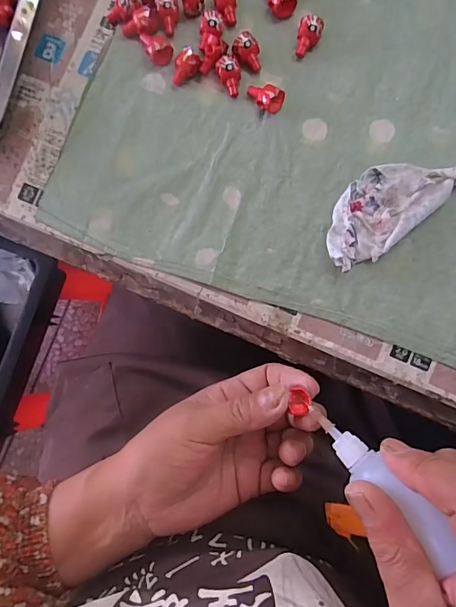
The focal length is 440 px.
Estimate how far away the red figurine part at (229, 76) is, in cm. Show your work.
Edges: (219, 59), (237, 96)
Actual size ≈ 2.9 cm
Apparent size = √((237 − 219)² + (96 − 59)²) = 41 px
Depth = focal length × actual size ÷ apparent size = 440 × 2.9 ÷ 41 = 31.1 cm
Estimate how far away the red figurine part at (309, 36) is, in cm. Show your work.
Edges: (310, 13), (301, 59)
Actual size ≈ 3.2 cm
Apparent size = √((310 − 301)² + (59 − 13)²) = 47 px
Depth = focal length × actual size ÷ apparent size = 440 × 3.2 ÷ 47 = 30.0 cm
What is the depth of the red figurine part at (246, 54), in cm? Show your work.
Edges: (236, 37), (259, 71)
Actual size ≈ 2.9 cm
Apparent size = √((259 − 236)² + (71 − 37)²) = 41 px
Depth = focal length × actual size ÷ apparent size = 440 × 2.9 ÷ 41 = 31.1 cm
